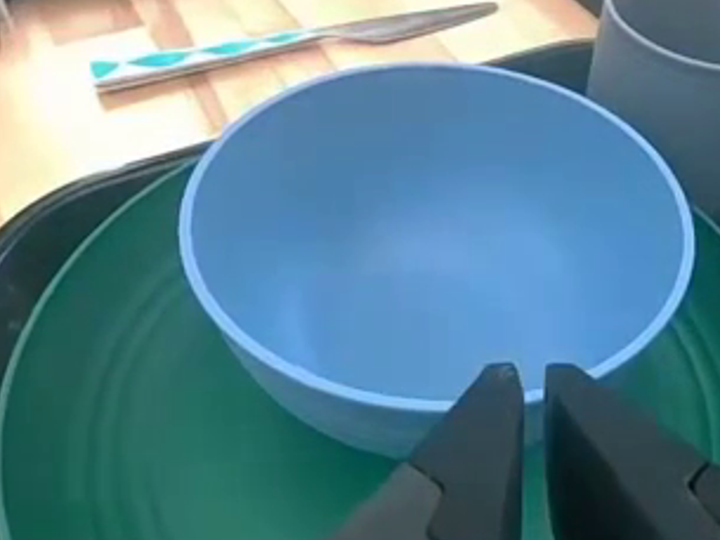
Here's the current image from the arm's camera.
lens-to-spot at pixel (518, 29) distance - 0.439 metres
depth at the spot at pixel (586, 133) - 0.255 metres
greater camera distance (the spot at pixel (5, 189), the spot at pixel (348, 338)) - the spot at pixel (5, 189)
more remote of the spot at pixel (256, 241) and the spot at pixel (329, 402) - the spot at pixel (256, 241)
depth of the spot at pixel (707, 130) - 0.278 metres
